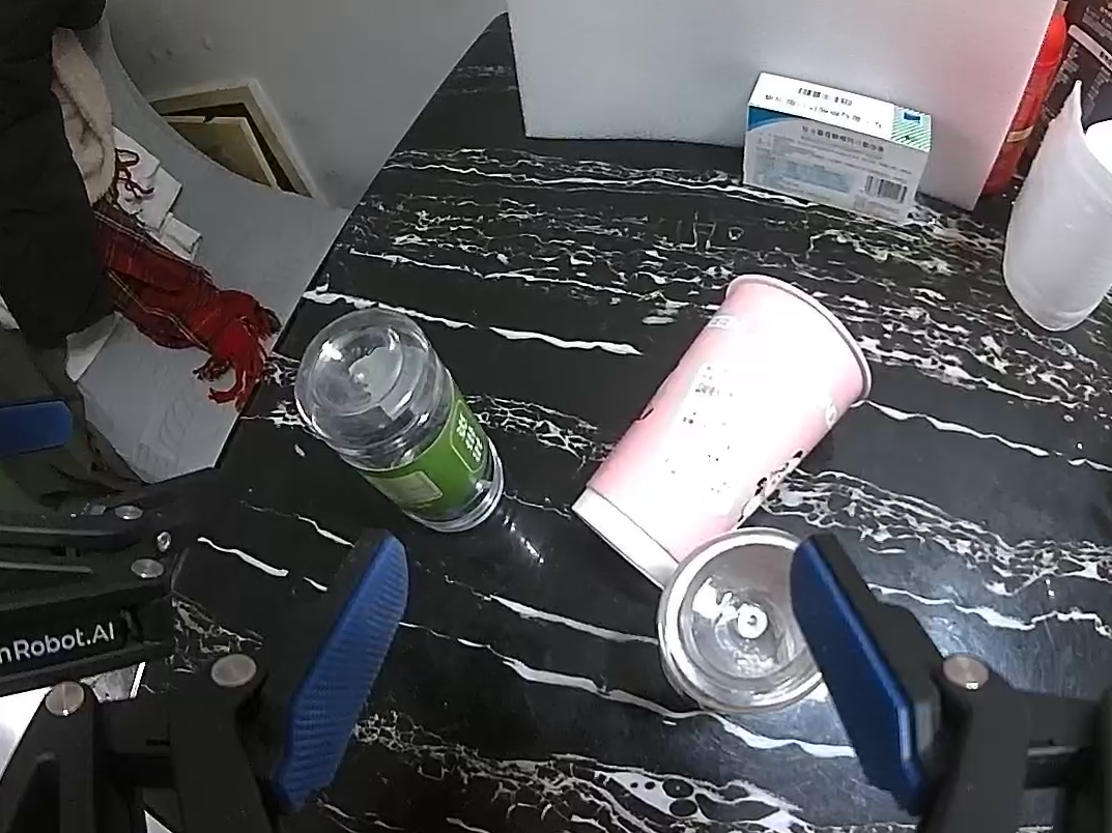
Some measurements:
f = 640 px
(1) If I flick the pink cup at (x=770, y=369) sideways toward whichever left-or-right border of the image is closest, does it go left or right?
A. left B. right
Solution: B. right
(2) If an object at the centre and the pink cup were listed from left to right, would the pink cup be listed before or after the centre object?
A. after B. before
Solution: A. after
